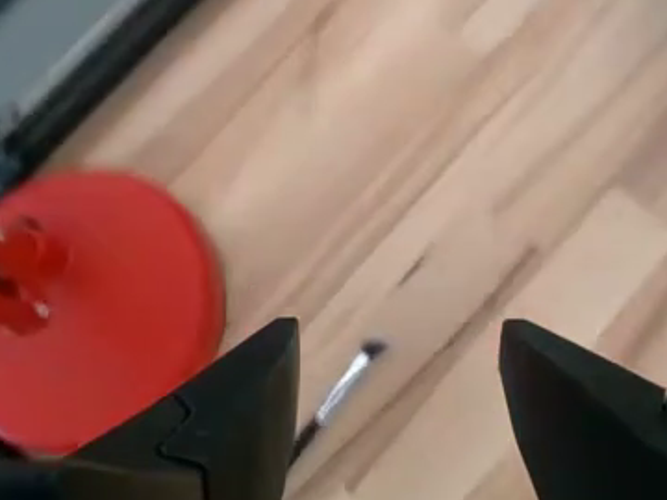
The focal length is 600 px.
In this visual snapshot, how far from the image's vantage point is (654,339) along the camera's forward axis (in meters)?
0.290

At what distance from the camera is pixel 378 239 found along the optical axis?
12.63 inches

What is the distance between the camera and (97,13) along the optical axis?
368 millimetres

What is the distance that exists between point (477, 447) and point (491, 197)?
0.420ft

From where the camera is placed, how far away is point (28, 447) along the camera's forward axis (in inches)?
11.80

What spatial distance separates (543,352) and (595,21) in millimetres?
308

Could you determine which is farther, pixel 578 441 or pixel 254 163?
pixel 254 163

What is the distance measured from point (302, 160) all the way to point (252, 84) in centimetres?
5.7

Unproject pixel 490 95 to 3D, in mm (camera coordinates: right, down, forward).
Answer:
(87, -86, 331)

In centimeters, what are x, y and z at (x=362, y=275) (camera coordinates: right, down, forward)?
(1.5, 1.3, 31.7)

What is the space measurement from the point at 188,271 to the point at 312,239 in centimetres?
6.7

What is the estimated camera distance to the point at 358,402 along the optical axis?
0.303 meters

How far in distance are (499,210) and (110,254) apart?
204mm

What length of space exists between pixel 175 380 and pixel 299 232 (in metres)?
0.099

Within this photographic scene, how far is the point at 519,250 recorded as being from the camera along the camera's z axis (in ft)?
1.014

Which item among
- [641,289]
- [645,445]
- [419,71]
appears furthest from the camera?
[419,71]

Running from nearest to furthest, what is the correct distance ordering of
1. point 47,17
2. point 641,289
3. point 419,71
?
1. point 641,289
2. point 419,71
3. point 47,17

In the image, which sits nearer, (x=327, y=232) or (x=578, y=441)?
(x=578, y=441)

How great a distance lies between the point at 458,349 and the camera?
30.2 centimetres

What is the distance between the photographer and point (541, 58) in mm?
331

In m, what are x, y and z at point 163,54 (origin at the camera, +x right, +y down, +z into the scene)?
(-0.102, -0.118, 0.364)

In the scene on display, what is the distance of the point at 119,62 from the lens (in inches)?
13.87

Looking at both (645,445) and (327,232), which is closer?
(645,445)
